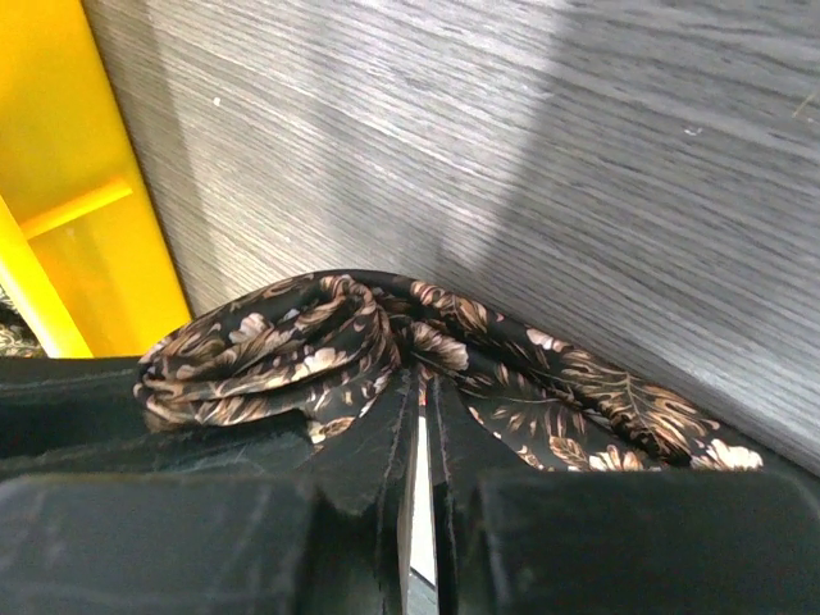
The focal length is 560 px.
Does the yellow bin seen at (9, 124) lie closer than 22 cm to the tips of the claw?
Yep
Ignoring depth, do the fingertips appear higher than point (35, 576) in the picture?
Yep
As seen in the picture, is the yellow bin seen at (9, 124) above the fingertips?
Yep
